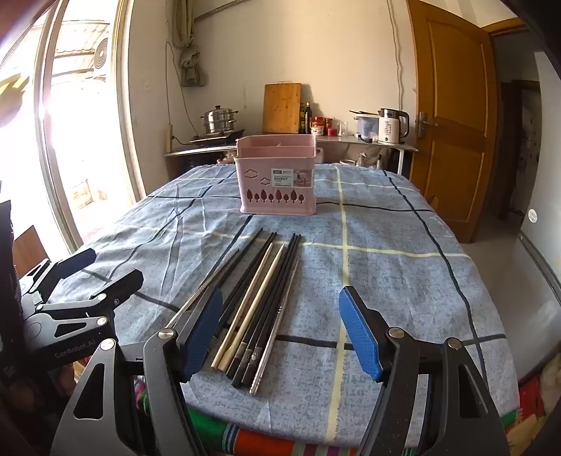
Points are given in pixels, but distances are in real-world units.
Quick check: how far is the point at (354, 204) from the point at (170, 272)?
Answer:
365 millimetres
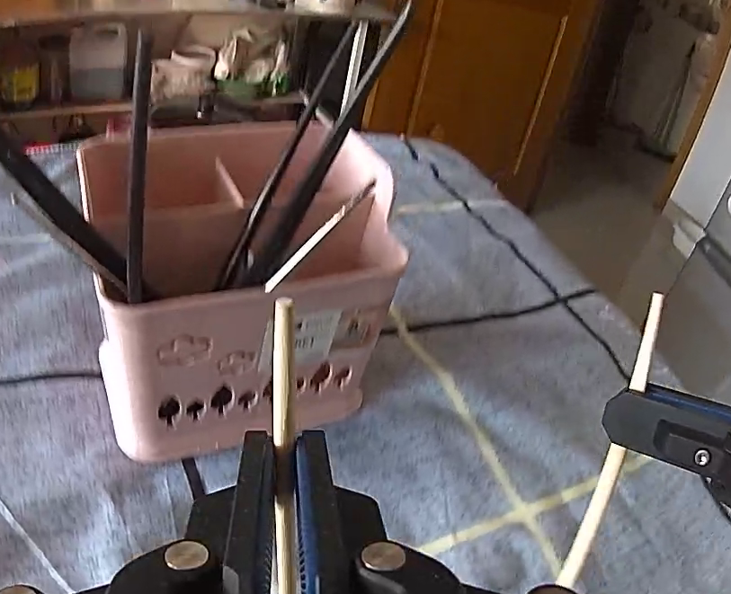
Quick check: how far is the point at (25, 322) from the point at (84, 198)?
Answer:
155 millimetres
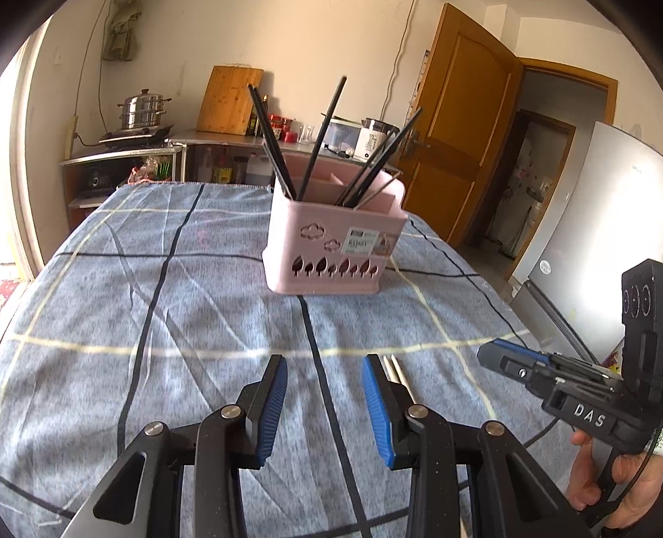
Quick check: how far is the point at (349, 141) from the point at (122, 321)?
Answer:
1478 millimetres
